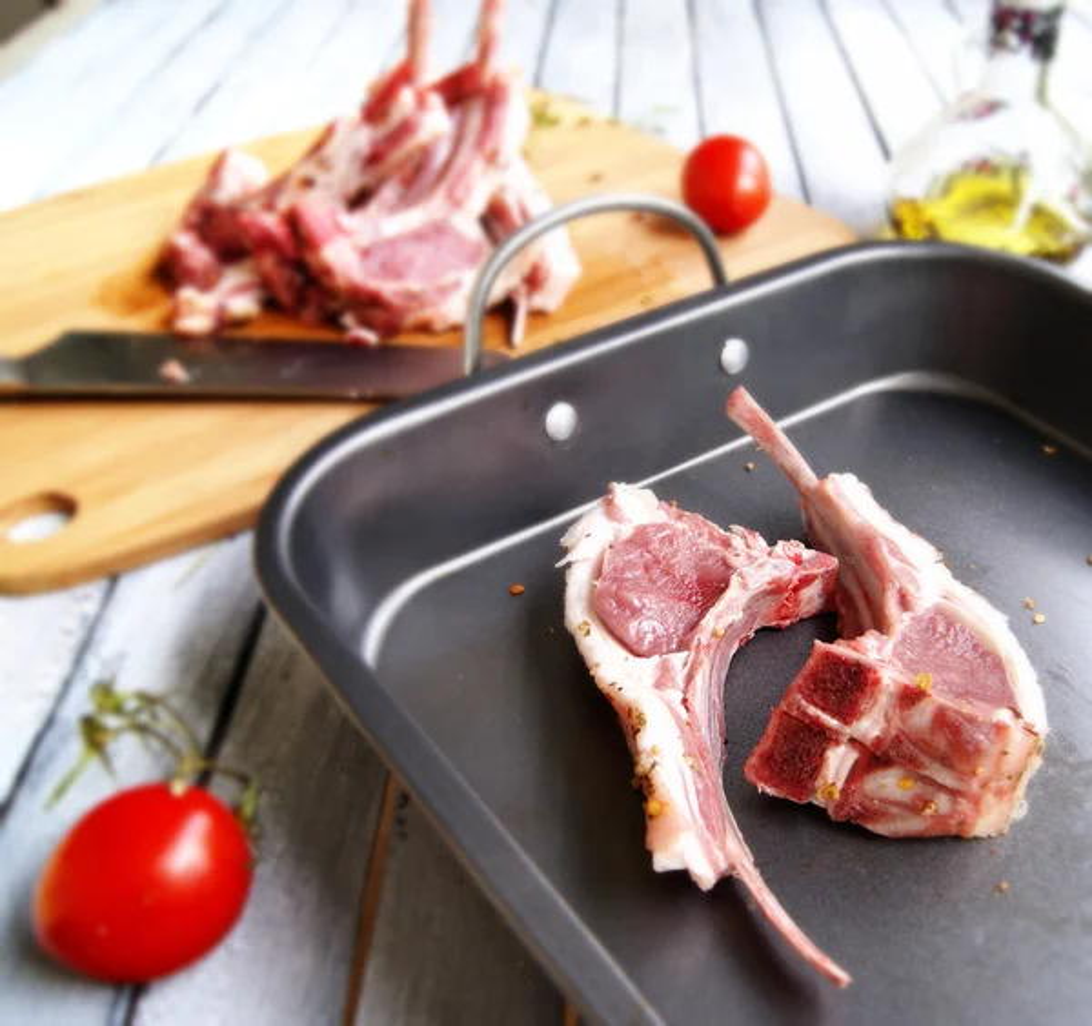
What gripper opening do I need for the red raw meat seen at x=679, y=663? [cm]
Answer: about 6.0 centimetres
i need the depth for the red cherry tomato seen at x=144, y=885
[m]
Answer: about 0.333 metres
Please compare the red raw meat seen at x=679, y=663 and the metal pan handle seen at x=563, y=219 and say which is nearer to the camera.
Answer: the red raw meat
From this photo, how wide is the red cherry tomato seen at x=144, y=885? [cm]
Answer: about 3.9 centimetres
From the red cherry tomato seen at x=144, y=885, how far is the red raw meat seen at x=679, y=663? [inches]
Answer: about 5.2 inches
